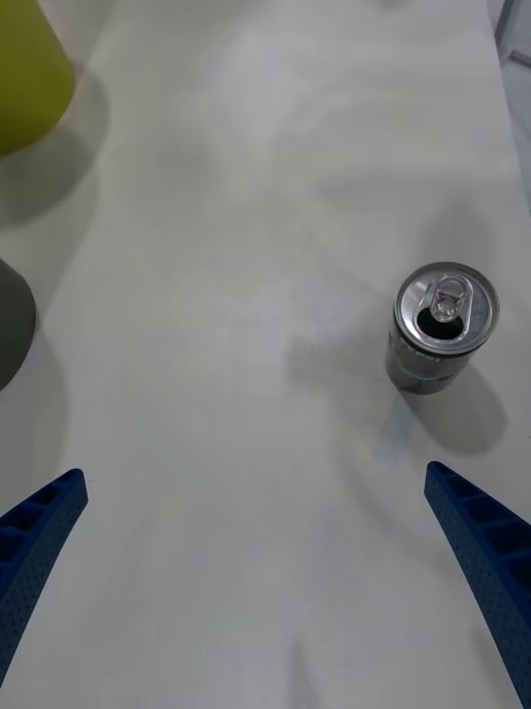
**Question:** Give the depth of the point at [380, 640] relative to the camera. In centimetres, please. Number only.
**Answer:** 28.8

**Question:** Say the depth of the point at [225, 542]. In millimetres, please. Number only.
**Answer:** 324

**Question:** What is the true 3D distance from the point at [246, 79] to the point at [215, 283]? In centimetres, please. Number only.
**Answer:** 22.4

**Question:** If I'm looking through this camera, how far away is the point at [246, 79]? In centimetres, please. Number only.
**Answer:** 44.8

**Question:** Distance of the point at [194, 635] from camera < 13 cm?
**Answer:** No.

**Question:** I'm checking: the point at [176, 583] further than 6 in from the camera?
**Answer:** Yes.

